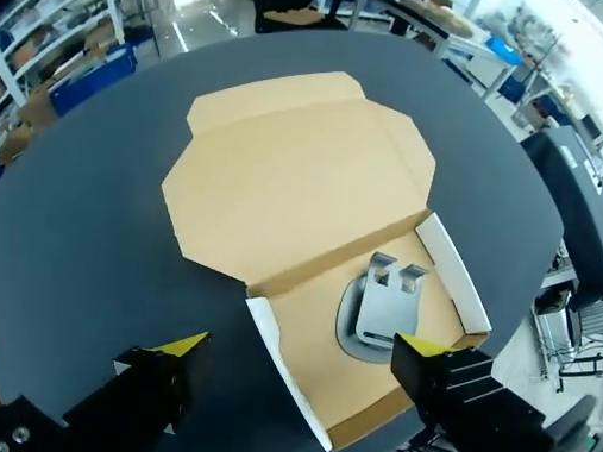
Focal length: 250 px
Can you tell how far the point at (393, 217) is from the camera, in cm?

approx. 22.4 centimeters

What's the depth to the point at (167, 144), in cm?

approx. 27.6 centimeters

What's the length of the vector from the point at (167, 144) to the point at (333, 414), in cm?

approx. 35.5 centimeters

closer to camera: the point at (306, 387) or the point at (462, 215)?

the point at (306, 387)

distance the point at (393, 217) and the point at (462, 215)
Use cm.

approx. 14.3 centimeters

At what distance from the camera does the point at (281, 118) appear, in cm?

approx. 22.2 centimeters

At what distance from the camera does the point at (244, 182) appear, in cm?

approx. 19.9 centimeters

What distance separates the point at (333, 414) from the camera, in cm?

approx. 17.9 centimeters

